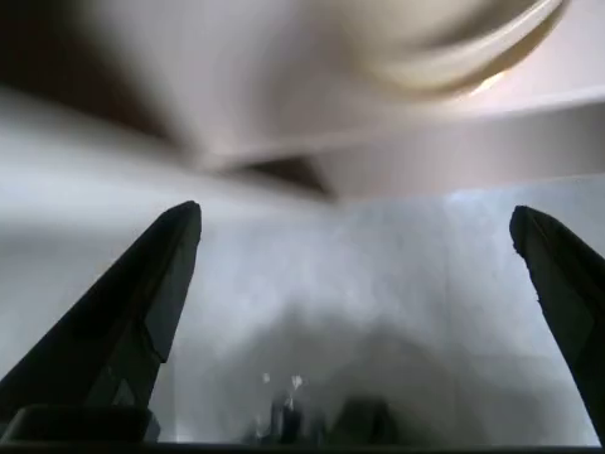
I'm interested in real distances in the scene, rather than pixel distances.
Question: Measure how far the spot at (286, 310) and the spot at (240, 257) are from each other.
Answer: 0.141 m.

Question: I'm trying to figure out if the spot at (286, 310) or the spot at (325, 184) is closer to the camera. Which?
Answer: The spot at (325, 184).

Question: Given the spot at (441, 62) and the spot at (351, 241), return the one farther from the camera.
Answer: The spot at (351, 241).

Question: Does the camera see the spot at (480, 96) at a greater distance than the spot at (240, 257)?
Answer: No.

